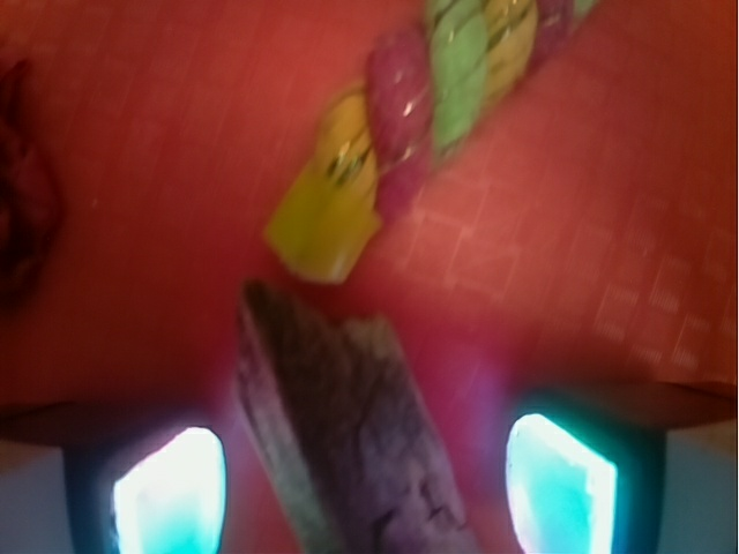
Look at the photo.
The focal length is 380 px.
The depth of point 185,126 is 7.0cm.
Between point 728,151 and point 180,127, the distance is 11.2cm.
Point 559,242 and point 111,36 sit about 9.5cm from each other.
From the lens, point 553,115 is about 7.0cm away.
Relative to the camera, point 120,132 sits at a depth of 7.0cm.
The camera's distance to point 728,151 comes out to 7.1cm.
From where the picture was taken, point 111,36 is about 6.9cm away.
